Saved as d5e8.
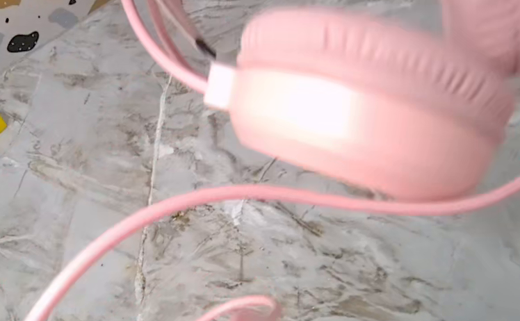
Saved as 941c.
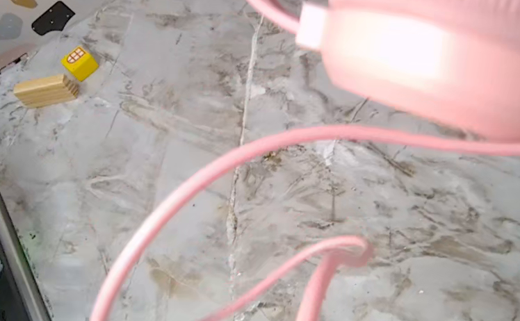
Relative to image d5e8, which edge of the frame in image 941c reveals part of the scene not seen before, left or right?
left
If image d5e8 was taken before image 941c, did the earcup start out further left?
yes
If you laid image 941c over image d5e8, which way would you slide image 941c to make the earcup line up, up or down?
down
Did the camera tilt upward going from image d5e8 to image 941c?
no
